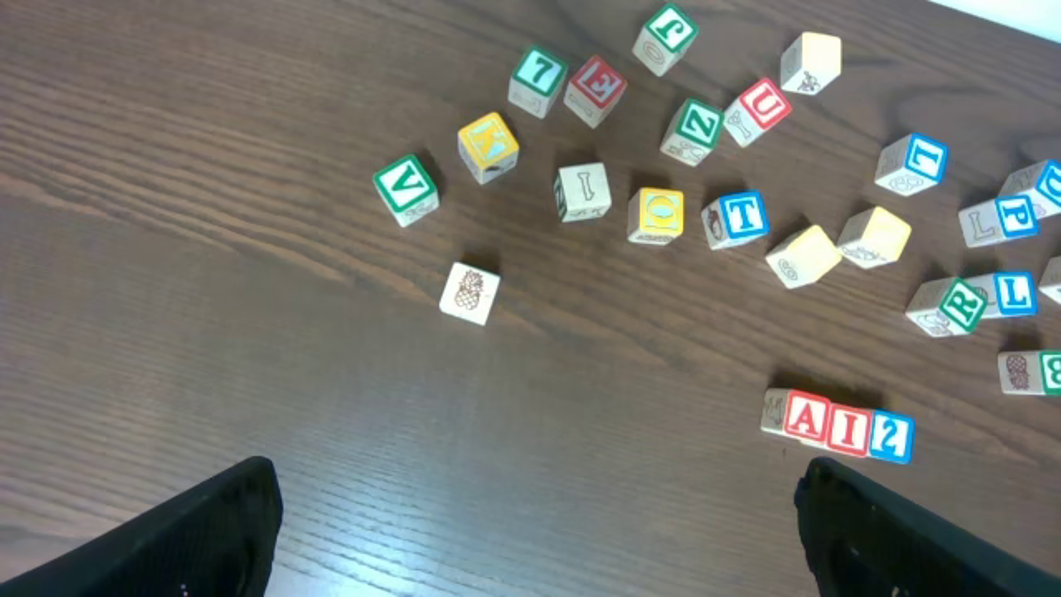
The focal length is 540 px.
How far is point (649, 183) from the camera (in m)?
0.389
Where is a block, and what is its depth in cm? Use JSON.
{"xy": [912, 165], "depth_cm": 38.1}
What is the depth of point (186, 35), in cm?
36.8
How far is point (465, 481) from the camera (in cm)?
34.6
